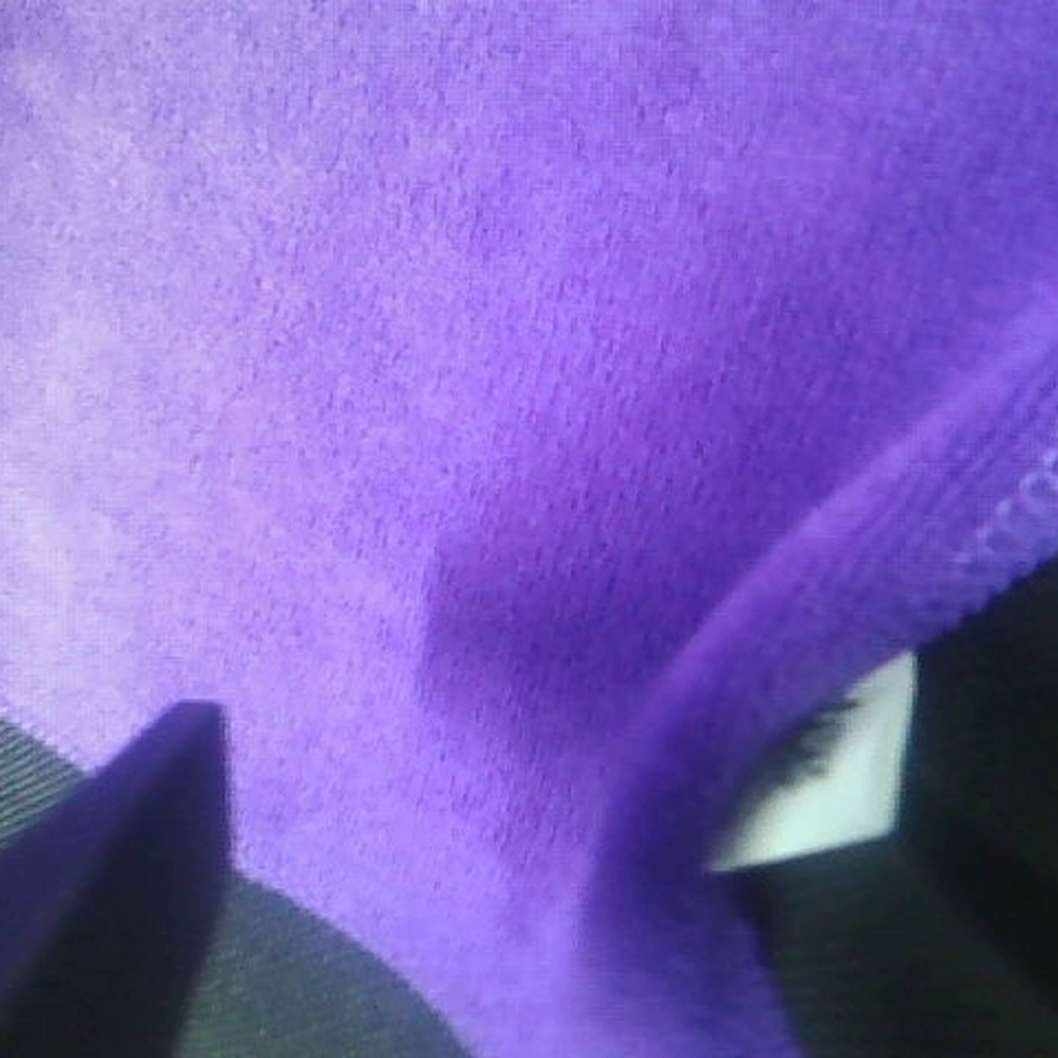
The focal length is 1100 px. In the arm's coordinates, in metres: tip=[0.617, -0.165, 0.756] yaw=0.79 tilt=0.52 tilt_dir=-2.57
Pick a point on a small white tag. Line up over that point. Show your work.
Small white tag: pixel (843, 805)
Going straight down, the gripper lands at: (539, 726)
Offset right in the image: about 0.037 m
Offset up in the image: about 0.011 m (measured in the arm's xy plane; from this camera angle, the point appears below the landing spot)
Image right, in the arm's axes = (cos(yaw), sin(yaw)) = (cos(0.79), sin(0.79)) = (0.704, 0.710)
Image up, in the arm's axes = (-sin(yaw), cos(yaw)) = (-0.710, 0.704)
Move = offset right * image right + offset up * image up = 0.037 * (0.704, 0.710) + 0.011 * (-0.710, 0.704) = (0.018, 0.034) m
Target = tip + move = (0.617, -0.165) + (0.018, 0.034) = (0.635, -0.131) m
Length of the move = sqrt(0.018^2 + 0.034^2) = 0.038 m
Lined up already (within 0.02 m)? 0.038 >= 0.02, so no
